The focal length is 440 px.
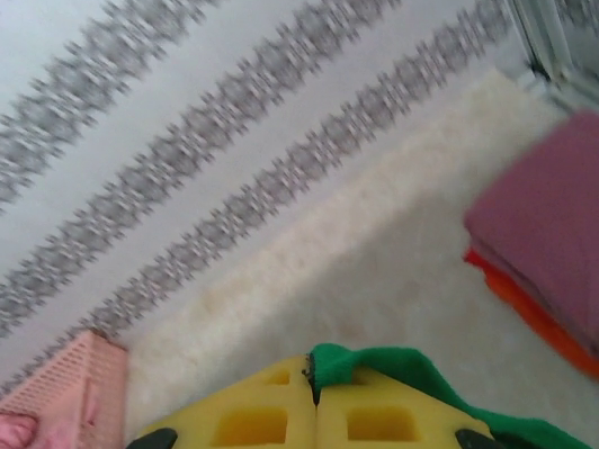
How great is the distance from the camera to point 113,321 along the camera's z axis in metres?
0.742

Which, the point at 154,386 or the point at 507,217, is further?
the point at 154,386

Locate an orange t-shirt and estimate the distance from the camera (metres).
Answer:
(569, 349), 0.347 metres

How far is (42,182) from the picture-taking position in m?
0.557

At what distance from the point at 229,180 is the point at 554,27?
456mm

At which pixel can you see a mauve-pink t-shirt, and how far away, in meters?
(597, 231), 0.322 meters

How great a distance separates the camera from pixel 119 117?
52.4 cm

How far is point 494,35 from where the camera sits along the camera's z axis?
551 mm

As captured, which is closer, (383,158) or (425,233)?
(425,233)

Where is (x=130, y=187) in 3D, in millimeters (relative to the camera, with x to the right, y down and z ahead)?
(-222, -49, 588)

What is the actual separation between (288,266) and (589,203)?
398mm

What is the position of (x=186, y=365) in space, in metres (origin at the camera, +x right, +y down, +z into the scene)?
(-0.168, 0.209, 0.670)

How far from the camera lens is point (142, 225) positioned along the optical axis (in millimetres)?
631

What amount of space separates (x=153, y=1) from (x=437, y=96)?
370 millimetres

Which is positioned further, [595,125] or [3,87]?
[3,87]

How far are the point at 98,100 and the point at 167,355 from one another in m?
0.406

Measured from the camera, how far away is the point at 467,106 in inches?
22.87

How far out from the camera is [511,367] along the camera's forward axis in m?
0.388

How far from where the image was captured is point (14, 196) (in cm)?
56.1
